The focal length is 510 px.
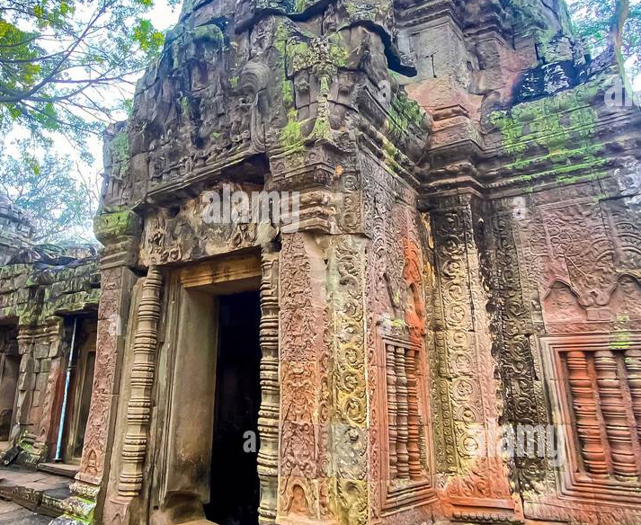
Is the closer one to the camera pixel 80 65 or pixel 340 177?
pixel 340 177

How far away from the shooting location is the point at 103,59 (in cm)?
1821

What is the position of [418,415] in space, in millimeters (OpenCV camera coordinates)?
(756, 1232, 4274)

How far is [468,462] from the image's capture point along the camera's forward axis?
440 cm

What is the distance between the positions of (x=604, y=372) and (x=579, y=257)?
0.92 metres

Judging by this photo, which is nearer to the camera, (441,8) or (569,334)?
(569,334)

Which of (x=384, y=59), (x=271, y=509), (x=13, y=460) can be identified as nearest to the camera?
(x=271, y=509)

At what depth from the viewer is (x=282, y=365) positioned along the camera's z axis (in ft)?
11.6

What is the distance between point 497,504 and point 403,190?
266cm

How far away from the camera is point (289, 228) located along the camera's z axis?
3729 millimetres

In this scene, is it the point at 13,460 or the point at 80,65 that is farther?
the point at 80,65

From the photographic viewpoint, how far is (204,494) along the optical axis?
463 centimetres

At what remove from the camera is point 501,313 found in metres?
4.69

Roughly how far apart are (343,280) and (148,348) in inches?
81.0

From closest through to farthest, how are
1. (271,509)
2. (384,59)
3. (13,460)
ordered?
(271,509)
(384,59)
(13,460)

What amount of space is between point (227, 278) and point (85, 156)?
1900 centimetres

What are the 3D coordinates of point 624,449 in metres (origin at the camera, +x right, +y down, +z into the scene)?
(2.17, 1.36, 4.09)

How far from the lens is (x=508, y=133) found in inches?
196

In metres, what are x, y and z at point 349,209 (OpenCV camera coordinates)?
(0.19, -0.39, 3.76)

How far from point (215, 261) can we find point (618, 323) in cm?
327

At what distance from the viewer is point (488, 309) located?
4740mm

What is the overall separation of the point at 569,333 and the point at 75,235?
4014 cm

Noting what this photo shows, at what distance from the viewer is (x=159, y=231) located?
187 inches
